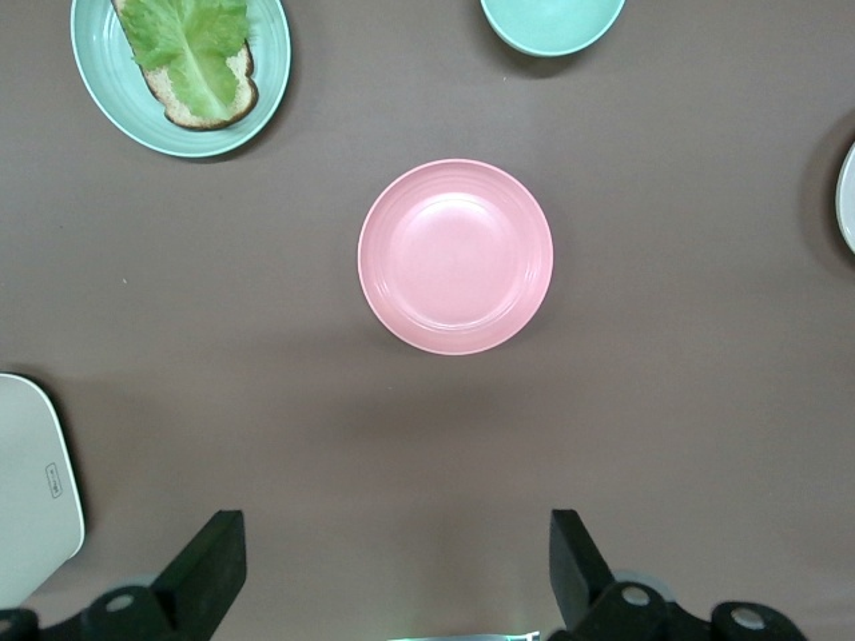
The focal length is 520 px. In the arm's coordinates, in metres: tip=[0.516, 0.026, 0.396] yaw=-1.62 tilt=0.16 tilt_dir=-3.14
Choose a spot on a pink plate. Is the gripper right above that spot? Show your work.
Pink plate: at (456, 241)
Spot straight below the gripper: (418, 293)
Gap right in the picture: about 0.040 m
Gap up in the picture: about 0.053 m
Picture right, in the arm's axes = (cos(yaw), sin(yaw)) = (cos(-1.62), sin(-1.62)) = (-0.049, -0.999)
Picture up, in the arm's axes = (-sin(yaw), cos(yaw)) = (0.999, -0.049)
Move = gap right * picture right + gap up * picture up = 0.040 * (-0.049, -0.999) + 0.053 * (0.999, -0.049) = (0.051, -0.043) m
Target = tip + move = (0.516, 0.026) + (0.051, -0.043) = (0.567, -0.017) m
Distance to move = sqrt(0.051^2 + (-0.043)^2) = 0.067 m
Lined up (within 0.02 m)? 0.067 >= 0.02, so no
